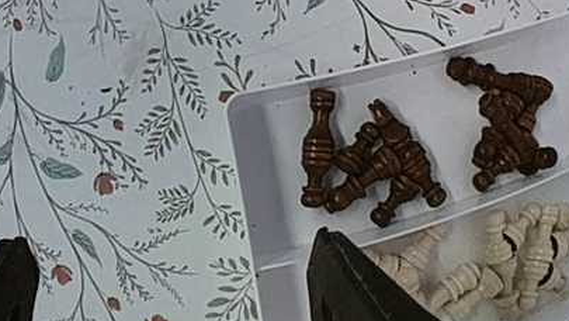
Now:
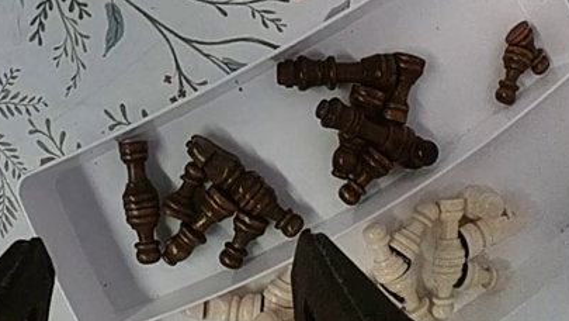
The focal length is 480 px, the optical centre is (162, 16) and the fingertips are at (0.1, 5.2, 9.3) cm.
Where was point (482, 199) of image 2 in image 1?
out of view
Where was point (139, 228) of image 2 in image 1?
[312, 171]
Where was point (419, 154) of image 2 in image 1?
[544, 157]
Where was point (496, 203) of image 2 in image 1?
out of view
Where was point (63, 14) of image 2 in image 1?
out of view
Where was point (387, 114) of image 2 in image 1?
[520, 121]
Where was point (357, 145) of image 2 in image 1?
[498, 140]
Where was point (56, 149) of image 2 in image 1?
[240, 85]
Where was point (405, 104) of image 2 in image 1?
[534, 118]
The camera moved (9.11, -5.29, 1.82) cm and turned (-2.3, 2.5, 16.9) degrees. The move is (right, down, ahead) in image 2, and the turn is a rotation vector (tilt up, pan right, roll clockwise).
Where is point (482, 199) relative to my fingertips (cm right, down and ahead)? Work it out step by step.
In image 1: out of view, so can't triangulate
Depth by eye ~ 16.9 cm
Right of the camera ~ 14.2 cm
Down from the camera ~ 8.1 cm
Offset = (right, down, depth) - fingertips = (14.2, 8.1, 16.9) - (0.1, 5.2, 9.3) = (14.1, 2.9, 7.6) cm
Between the fingers? no
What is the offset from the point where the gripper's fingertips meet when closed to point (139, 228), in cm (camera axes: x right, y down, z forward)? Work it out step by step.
In image 1: (312, 171)
Lens distortion: too large to triangulate
Depth by eye ~ 20.2 cm
Right of the camera ~ -1.0 cm
Down from the camera ~ 9.5 cm
Offset = (right, down, depth) - fingertips = (-1.0, 9.5, 20.2) - (0.1, 5.2, 9.3) = (-1.1, 4.3, 10.9) cm
Between the fingers? no
